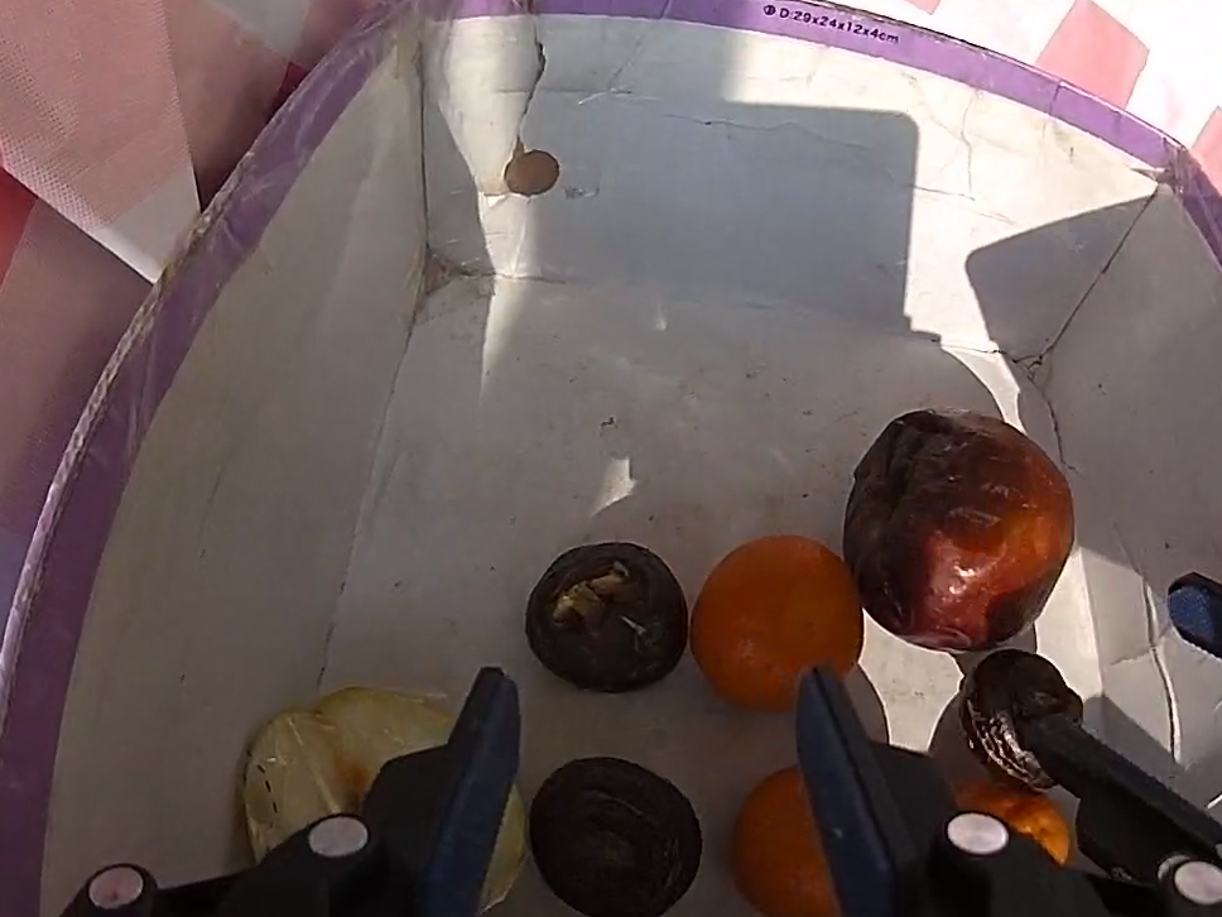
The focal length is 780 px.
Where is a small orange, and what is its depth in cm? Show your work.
Location: (779, 604)
Opposite edges: (699, 665), (851, 575)
Size in pixels = √((851 - 699)² + (665 - 575)²) = 177 px
Actual size ≈ 4.4 cm
Depth = focal length · actual size / size in pixels = 780 · 4.4 / 177 = 19.4 cm
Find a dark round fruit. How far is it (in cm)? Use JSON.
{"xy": [611, 826], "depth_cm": 16.3}
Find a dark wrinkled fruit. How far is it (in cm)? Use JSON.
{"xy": [962, 529], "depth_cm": 18.0}
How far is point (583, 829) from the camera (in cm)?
16.3
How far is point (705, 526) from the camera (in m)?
0.232
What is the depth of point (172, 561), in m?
0.119
